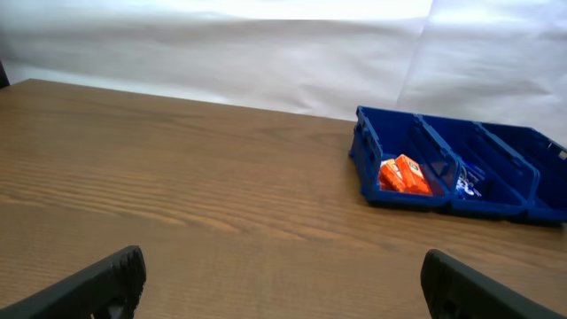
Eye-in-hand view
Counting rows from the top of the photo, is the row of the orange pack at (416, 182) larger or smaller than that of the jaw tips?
smaller
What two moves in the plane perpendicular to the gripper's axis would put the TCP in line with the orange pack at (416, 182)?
right 16.5 cm, down 11.9 cm
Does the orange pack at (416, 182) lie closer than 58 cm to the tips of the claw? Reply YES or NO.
YES
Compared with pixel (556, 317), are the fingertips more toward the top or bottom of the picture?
top
